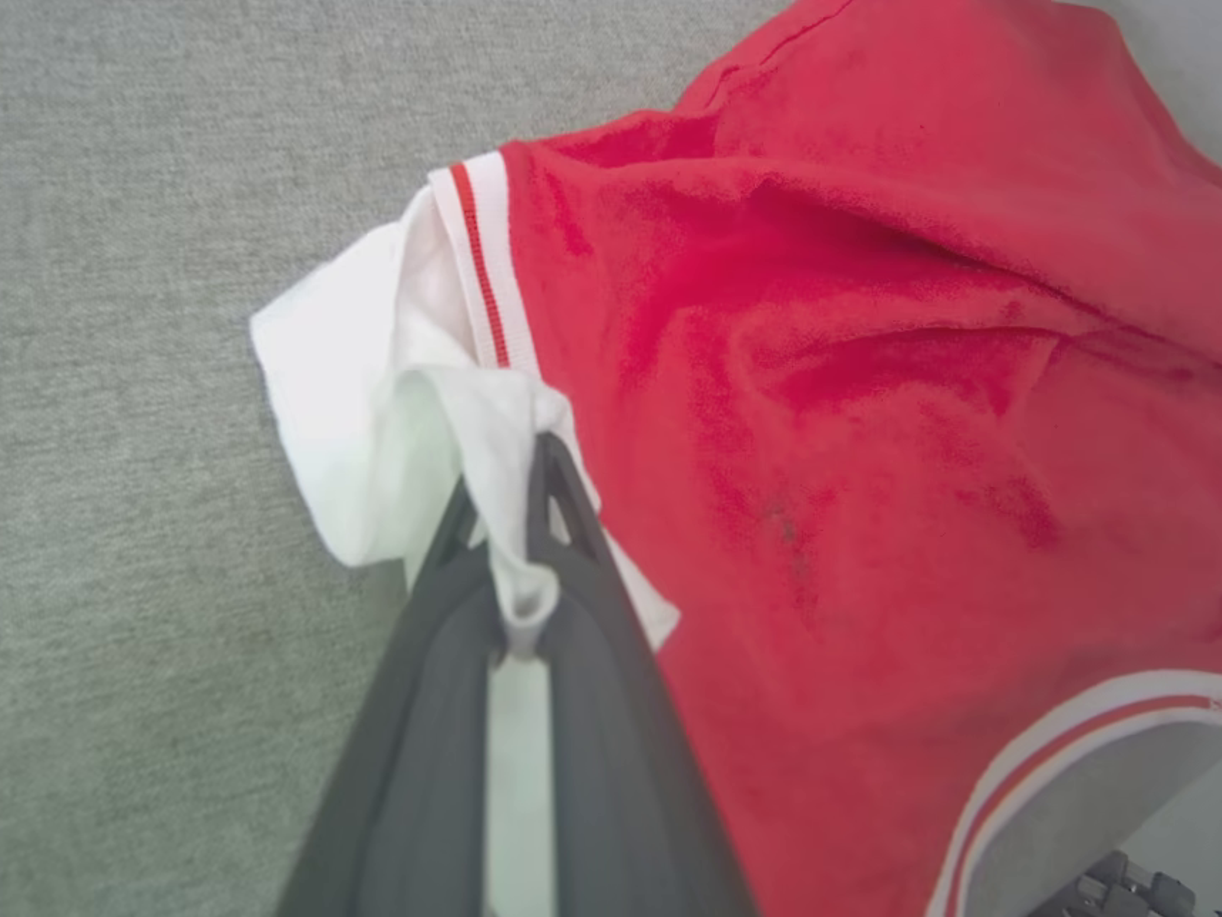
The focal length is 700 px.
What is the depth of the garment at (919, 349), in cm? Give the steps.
Actual span ≈ 22.6 cm
Endpoints: (735, 48), (1149, 725)
Apparent span = √((1149 - 735)² + (725 - 48)²) = 794 px
Distance = focal length · actual span / apparent span = 700 · 22.6 / 794 = 19.9 cm
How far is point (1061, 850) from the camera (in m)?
0.180
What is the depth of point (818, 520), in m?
0.166
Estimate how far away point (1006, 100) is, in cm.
23.9
